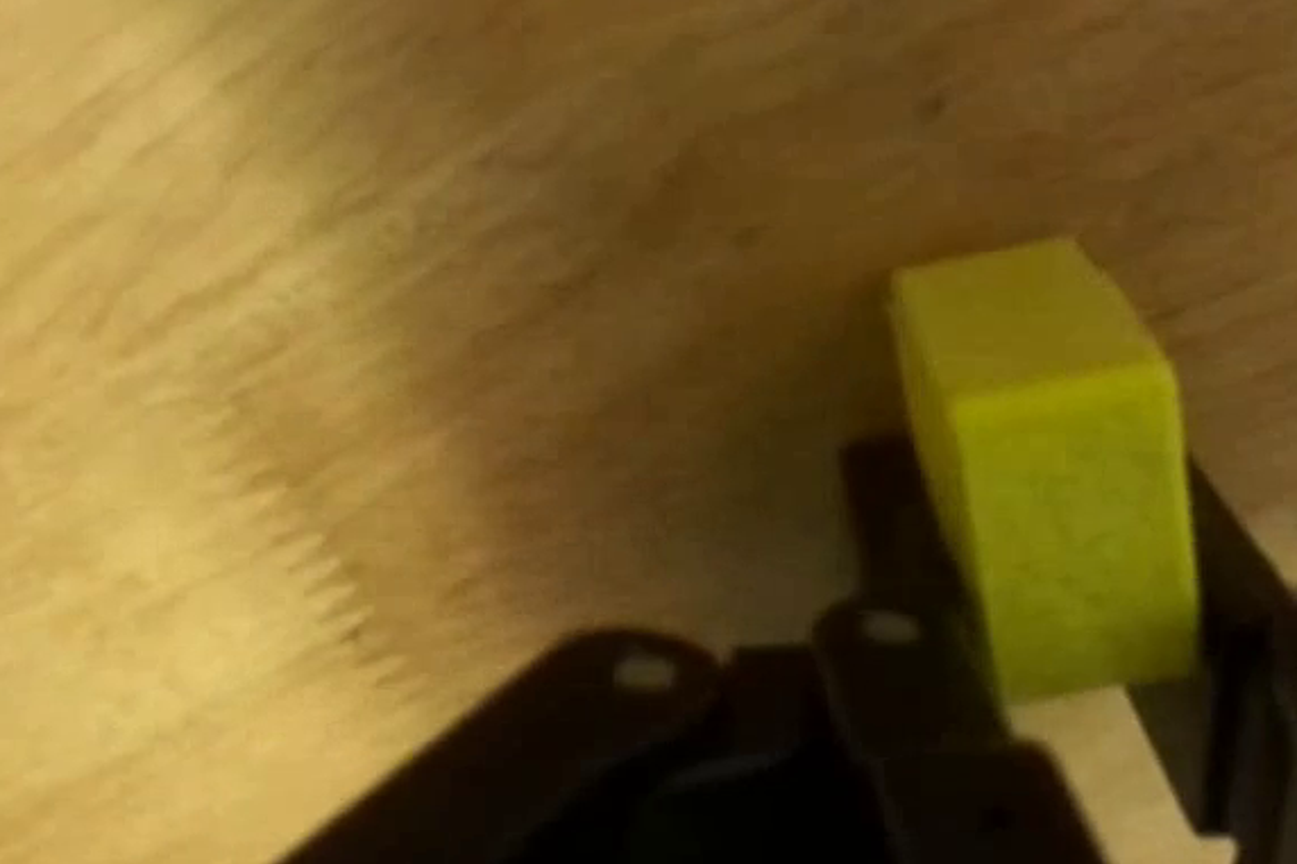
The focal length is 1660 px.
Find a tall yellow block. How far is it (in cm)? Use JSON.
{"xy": [1066, 481], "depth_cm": 13.3}
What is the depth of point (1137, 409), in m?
0.132
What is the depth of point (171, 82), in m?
0.151
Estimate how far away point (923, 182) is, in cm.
15.7
